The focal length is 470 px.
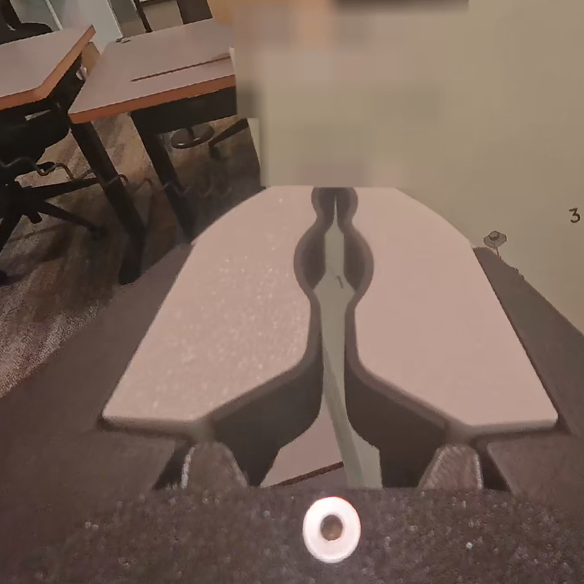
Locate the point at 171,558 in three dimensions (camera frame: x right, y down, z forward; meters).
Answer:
(-0.011, 0.025, 0.054)

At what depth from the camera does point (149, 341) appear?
0.260ft

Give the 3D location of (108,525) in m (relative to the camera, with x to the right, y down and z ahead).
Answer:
(-0.018, 0.023, 0.057)

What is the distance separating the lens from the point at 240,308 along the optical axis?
0.273 ft

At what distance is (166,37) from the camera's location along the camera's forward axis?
1.656m

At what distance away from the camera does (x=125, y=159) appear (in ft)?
8.445

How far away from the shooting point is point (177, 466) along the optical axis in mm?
65

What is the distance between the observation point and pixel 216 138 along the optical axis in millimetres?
2358

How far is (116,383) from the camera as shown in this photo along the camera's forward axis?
0.074m

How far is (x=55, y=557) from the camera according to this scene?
0.055 metres

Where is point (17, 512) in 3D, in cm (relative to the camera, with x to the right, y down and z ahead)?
(-3.0, 2.3, 6.2)

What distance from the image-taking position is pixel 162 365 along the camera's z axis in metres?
0.076
